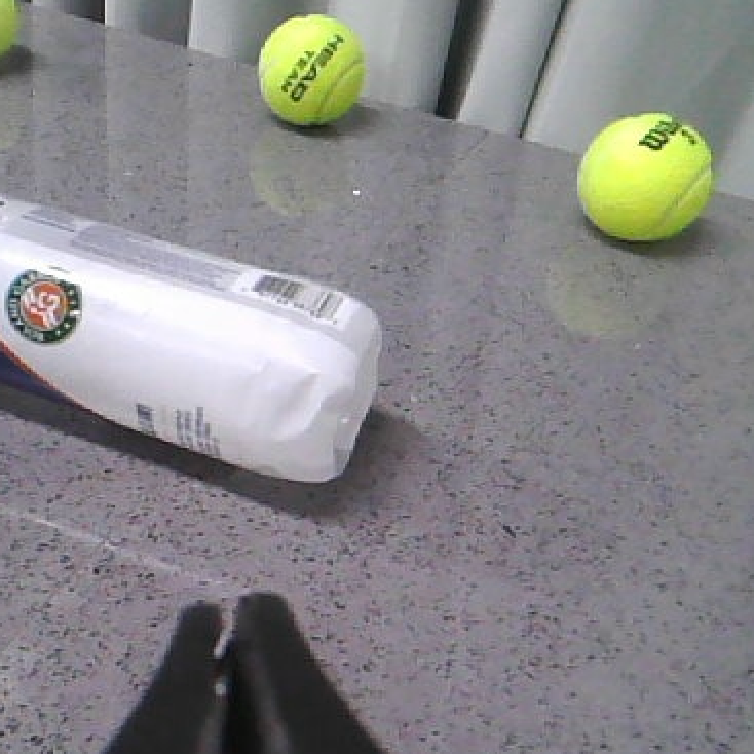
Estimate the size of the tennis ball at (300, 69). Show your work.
True span ≈ 6.4 cm
Edge pixels: (259, 69), (364, 69)
Span in the image = 364 − 259 = 105 px
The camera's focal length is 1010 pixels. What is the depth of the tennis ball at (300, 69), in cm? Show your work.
Depth = focal length × true span ÷ span in the image = 1010 × 6.4 ÷ 105 = 61.6 cm
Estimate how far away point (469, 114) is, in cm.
67.7
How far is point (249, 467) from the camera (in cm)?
36.6
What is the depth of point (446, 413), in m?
0.428
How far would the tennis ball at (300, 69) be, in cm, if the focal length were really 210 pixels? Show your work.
Depth = focal length × true span ÷ span in the image = 210 × 6.4 ÷ 105 = 12.8 cm
